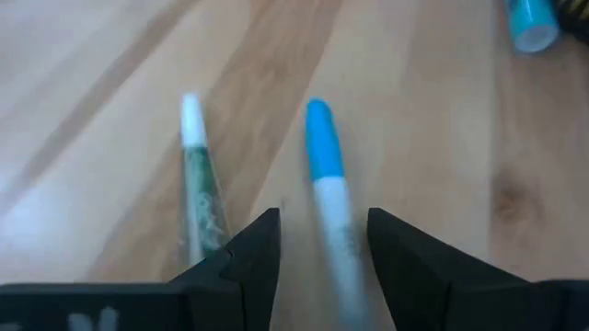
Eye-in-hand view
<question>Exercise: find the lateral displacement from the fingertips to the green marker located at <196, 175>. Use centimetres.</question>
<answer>Close to 4.8 cm to the left.</answer>
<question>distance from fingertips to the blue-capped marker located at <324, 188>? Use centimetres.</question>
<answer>The gap is 1.1 cm.</answer>
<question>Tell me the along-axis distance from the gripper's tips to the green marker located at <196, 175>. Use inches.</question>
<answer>Around 0.4 in to go.</answer>
